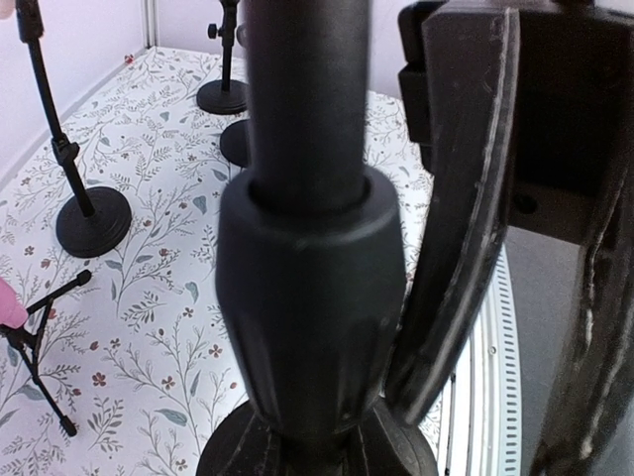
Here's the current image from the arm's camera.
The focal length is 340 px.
[request] Give me the depth of the spot at x=537, y=354. A rough figure will do.
[reply] 402 millimeters
[request] I'd like the distance from the camera to the spot at x=192, y=161. A rough figure will do.
[reply] 491 millimeters
[request] I'd like the distance from the camera to the spot at x=413, y=255. A rough figure will do.
[reply] 468 millimeters
[request] depth of the spot at x=174, y=179 relative to the spot at x=199, y=383, how much more
A rough figure will do.
[reply] 148 millimeters
[request] From where this photo was taken, how far away is the spot at x=69, y=113? A rough figure will do.
[reply] 515 millimeters
[request] Please tell me the depth of the spot at x=141, y=165 as seen from the camera. A rough figure will do.
[reply] 468 millimeters
